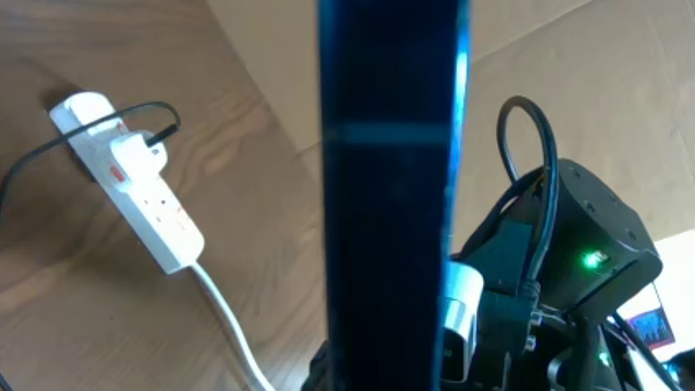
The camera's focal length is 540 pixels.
Input: How far from the phone at x=395, y=160 is the socket at x=135, y=191? Roughly is fine.
Output: 57 cm
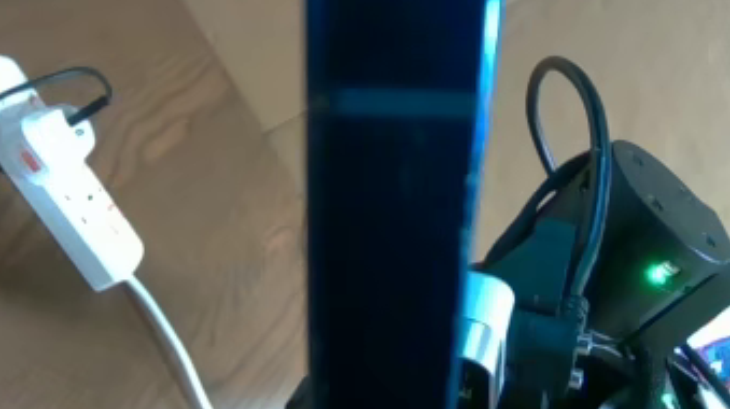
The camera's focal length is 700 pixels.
Input: How far from the socket at x=46, y=173 is the surface at x=175, y=343? Roughly is fine.
Output: 19 cm
